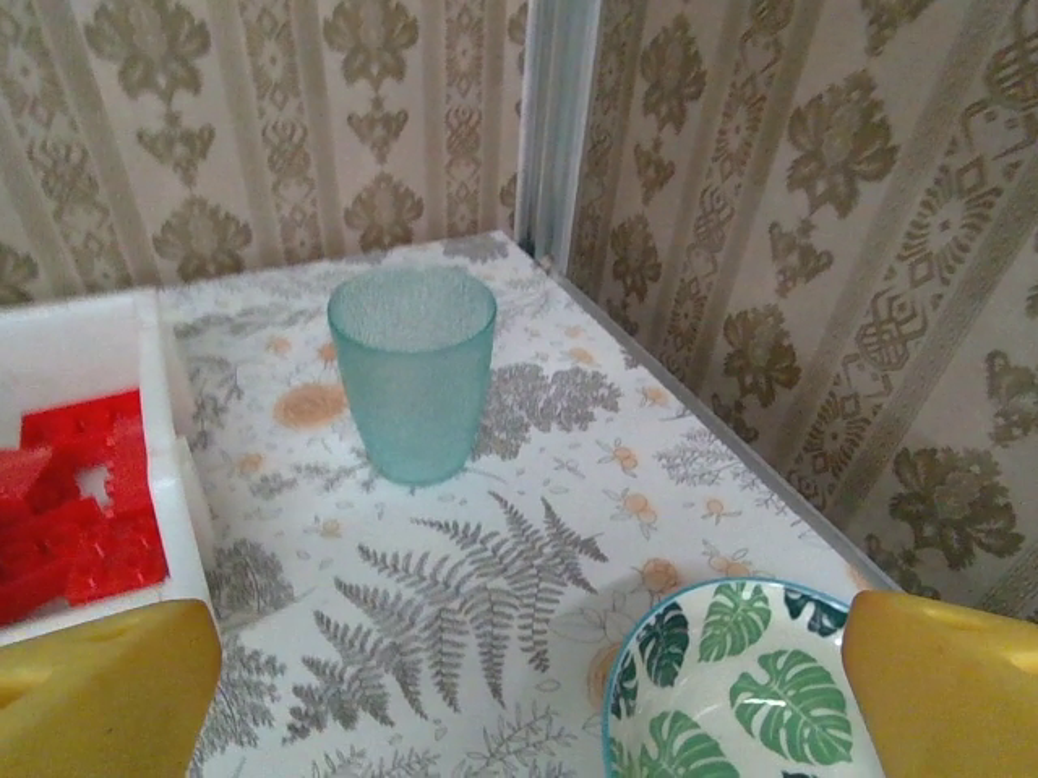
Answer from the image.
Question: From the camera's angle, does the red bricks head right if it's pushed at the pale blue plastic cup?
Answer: yes

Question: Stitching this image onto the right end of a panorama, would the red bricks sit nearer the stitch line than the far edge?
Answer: yes

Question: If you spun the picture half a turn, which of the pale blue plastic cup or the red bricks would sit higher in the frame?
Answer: the red bricks

